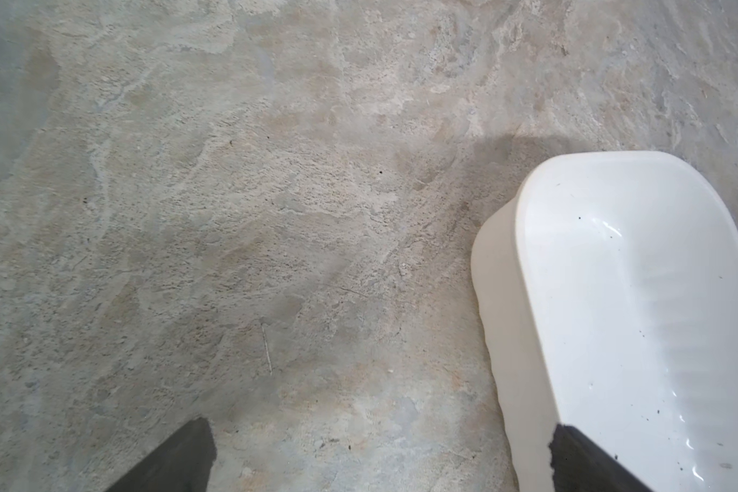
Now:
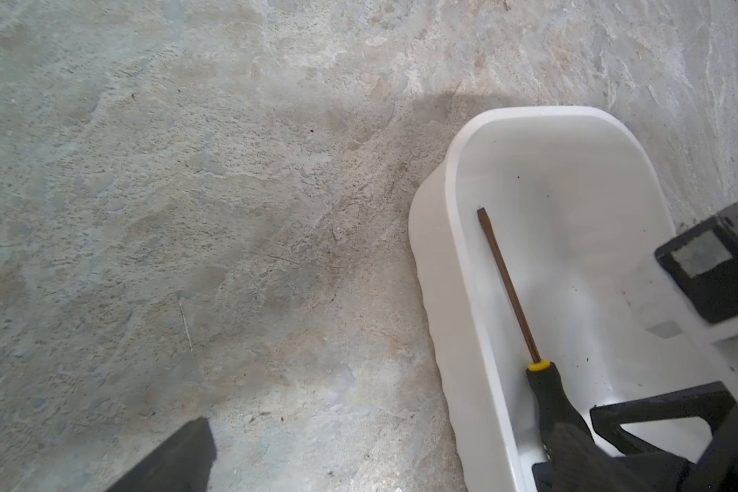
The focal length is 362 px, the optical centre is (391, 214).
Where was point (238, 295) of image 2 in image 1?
[313, 324]
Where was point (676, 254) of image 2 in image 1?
moved
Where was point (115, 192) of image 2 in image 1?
[214, 226]
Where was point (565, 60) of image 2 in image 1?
[626, 101]
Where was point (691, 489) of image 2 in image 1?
moved
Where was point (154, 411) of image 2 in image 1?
[237, 430]
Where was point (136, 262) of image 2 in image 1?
[227, 289]
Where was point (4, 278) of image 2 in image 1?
[123, 299]
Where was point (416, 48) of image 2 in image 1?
[477, 94]
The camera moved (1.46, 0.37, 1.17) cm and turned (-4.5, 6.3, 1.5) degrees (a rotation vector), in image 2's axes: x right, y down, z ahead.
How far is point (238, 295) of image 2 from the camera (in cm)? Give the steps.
Match in image 1: (313, 324)
Lens distortion: small
With the camera's turn undone = (313, 324) rotated by (4.5, -6.3, -1.5) degrees = (275, 299)
Parallax in x = 275 − 238 = 37 px
Pixels from centre = 275 − 391 = -116 px
Depth = (focal length × move right − pixels from centre × move ahead) ÷ parallax = (362 × 1.46 − (-116) × 1.17) ÷ 37 = (528.52 − (-135.72)) ÷ 37 = 664.24 ÷ 37 = 18.0 cm
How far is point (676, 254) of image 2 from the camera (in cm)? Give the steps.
Match in image 1: it moved, so can't triangulate
Depth ≈ 14.0 cm
